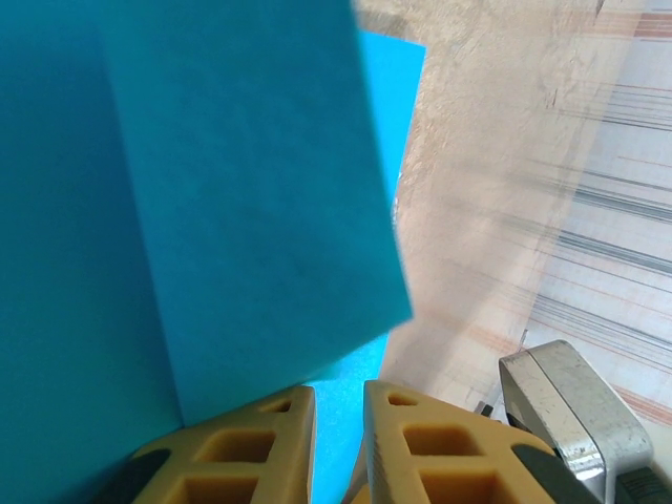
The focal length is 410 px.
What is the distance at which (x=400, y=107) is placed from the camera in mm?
92

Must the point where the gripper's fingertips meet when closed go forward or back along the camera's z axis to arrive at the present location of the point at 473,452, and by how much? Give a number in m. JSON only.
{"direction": "back", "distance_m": 0.029}

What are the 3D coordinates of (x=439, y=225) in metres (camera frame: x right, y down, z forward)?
(0.038, -0.009, 0.145)

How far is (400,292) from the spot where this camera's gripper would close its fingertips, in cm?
2.9

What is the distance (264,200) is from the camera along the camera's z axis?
0.069 meters

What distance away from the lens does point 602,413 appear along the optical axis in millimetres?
112

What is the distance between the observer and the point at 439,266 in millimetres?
162

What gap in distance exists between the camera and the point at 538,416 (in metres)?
0.118

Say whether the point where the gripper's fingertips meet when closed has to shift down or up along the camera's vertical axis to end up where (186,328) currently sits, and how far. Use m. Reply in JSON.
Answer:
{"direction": "up", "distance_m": 0.022}

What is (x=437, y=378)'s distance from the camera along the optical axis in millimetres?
233

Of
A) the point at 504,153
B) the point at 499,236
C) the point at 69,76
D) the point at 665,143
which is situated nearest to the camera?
the point at 69,76

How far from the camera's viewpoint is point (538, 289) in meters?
0.599

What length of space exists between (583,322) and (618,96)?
33.8cm

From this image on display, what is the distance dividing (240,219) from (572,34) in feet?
0.771

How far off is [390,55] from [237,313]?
59mm

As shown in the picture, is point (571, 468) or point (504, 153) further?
point (504, 153)

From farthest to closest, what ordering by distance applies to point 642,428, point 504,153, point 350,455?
point 504,153, point 350,455, point 642,428

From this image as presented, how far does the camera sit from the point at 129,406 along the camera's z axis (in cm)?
6.1

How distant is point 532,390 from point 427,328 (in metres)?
0.060

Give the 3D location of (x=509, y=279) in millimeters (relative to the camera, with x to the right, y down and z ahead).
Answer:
(145, 25, 332)

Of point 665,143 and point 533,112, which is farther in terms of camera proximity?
point 665,143

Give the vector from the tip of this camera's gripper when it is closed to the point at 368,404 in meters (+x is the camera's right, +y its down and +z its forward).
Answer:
(0.007, -0.003, -0.011)

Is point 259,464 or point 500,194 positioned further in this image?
point 500,194

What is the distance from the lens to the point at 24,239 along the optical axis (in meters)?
0.043

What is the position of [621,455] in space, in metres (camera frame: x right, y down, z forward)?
(0.074, 0.053, 0.104)

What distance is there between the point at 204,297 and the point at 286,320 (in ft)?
0.067

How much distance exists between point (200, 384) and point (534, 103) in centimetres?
20.2
